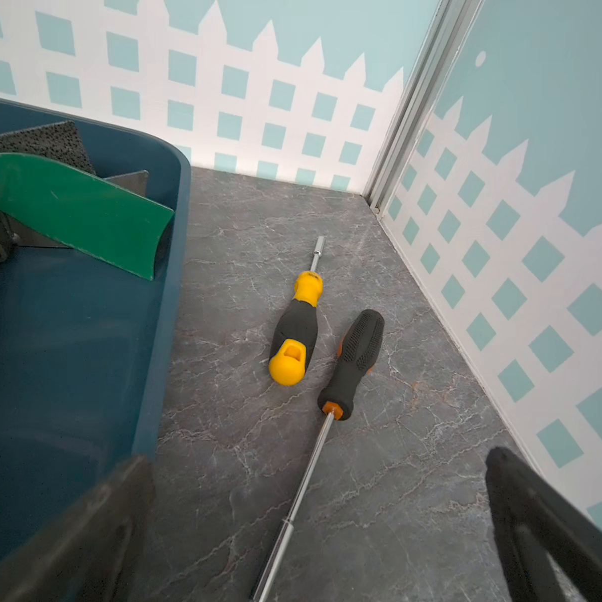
- Is the gripper pointing at the yellow-and-black screwdriver at x=295, y=333 tightly enough, meaning within 0.81 inches? Reply YES or NO.
- NO.
- How far ahead of the fingertips is the yellow-and-black screwdriver at x=295, y=333, measured along the gripper's pointing direction in inches?
- Approx. 5.6 inches.
